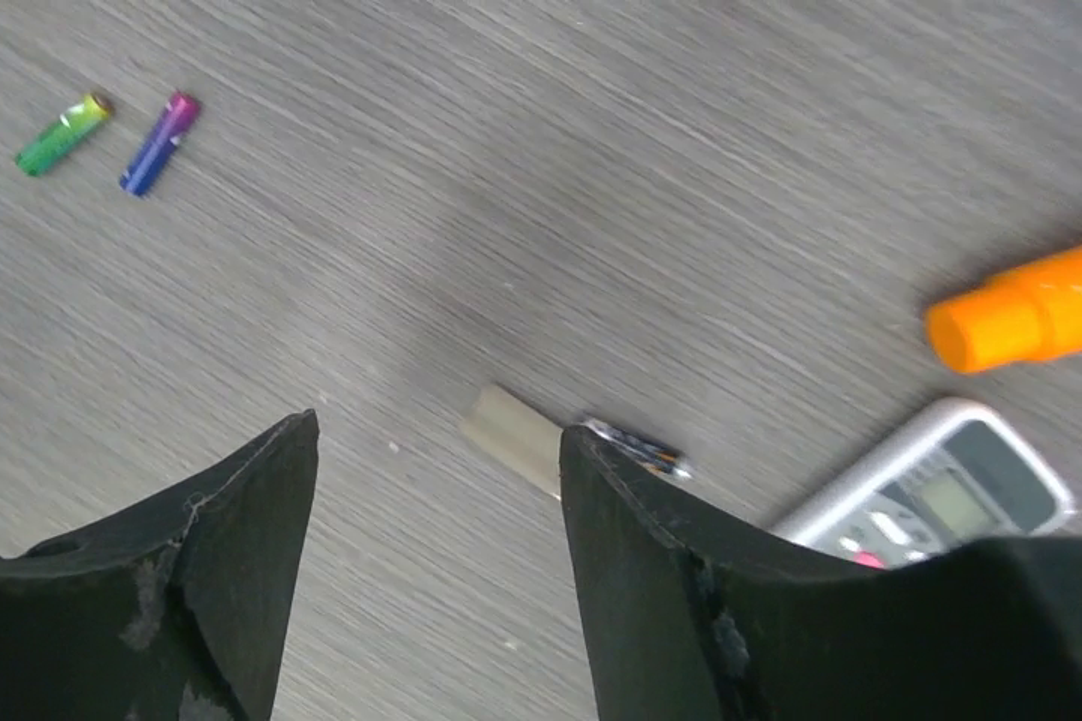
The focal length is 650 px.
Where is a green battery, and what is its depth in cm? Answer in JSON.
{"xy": [87, 113], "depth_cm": 24.9}
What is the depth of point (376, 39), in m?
0.241
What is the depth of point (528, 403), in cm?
25.2
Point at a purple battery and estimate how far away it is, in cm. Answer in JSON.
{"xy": [181, 111], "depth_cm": 24.6}
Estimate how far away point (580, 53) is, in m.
0.233
